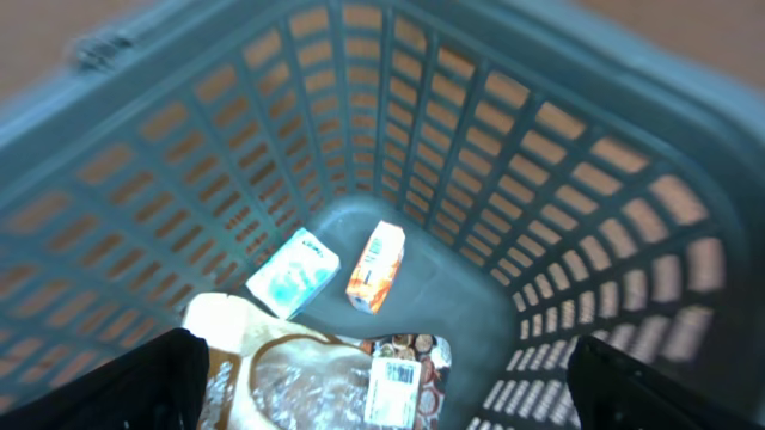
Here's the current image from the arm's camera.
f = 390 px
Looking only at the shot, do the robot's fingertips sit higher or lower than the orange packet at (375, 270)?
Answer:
lower
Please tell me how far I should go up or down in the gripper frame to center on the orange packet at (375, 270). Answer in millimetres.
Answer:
117 down
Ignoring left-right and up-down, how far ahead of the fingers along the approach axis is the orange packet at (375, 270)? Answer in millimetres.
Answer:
209
